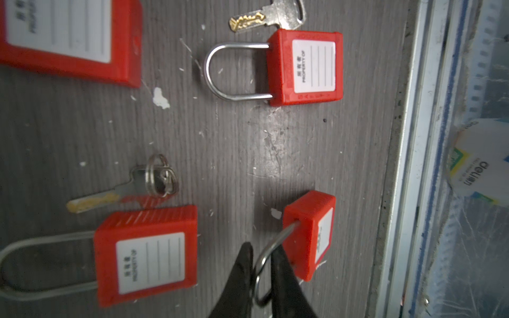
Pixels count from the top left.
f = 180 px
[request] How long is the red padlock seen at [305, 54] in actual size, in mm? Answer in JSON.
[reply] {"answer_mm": 85}
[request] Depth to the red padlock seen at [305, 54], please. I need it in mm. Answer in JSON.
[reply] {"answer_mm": 104}
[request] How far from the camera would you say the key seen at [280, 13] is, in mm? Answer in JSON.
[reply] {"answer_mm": 114}
